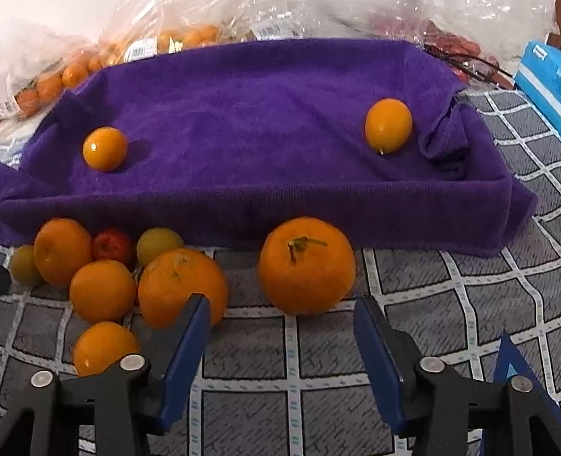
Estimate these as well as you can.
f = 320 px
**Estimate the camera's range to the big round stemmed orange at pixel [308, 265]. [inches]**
The big round stemmed orange at pixel [308, 265] sits about 4.9 inches away.

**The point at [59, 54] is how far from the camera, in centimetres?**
Roughly 29.7 centimetres from the viewpoint.

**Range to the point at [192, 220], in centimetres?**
Roughly 15.7 centimetres from the viewpoint.

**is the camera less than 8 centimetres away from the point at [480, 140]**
No

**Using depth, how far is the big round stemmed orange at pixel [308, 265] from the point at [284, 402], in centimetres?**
Around 5.9 centimetres, point to point.

